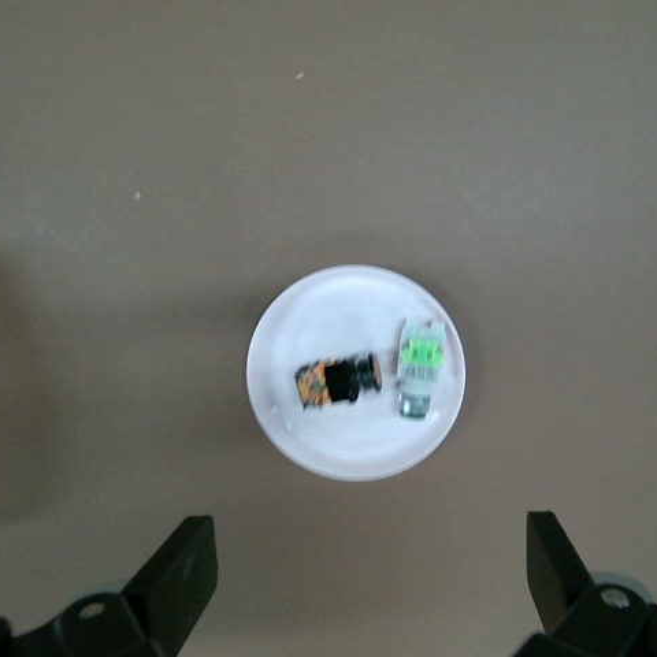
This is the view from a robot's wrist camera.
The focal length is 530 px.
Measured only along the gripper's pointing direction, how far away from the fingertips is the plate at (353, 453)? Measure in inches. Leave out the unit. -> 11.8
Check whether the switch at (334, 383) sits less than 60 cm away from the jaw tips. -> yes
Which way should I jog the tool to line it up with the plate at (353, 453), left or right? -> left
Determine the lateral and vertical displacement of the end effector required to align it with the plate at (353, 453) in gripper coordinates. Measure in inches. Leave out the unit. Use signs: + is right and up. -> [-1.3, -3.3]
